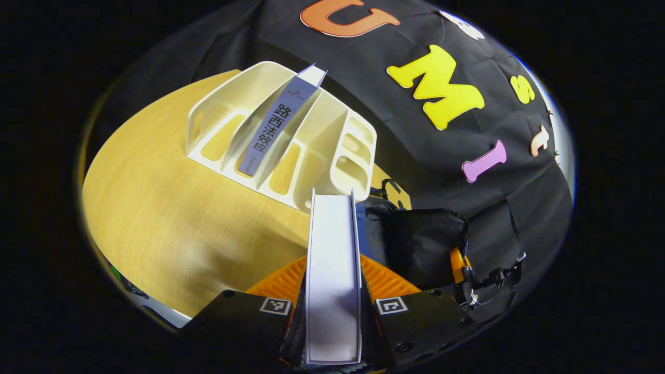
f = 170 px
The Euclidean distance from the surface at (318,200) to the surface at (256,297) measures 10.9cm.
In this photo, of the surface at (318,200) and the surface at (256,297), the one closer to the camera is the surface at (256,297).
Along the camera's viewing axis, the surface at (336,276) is 10.1cm out.
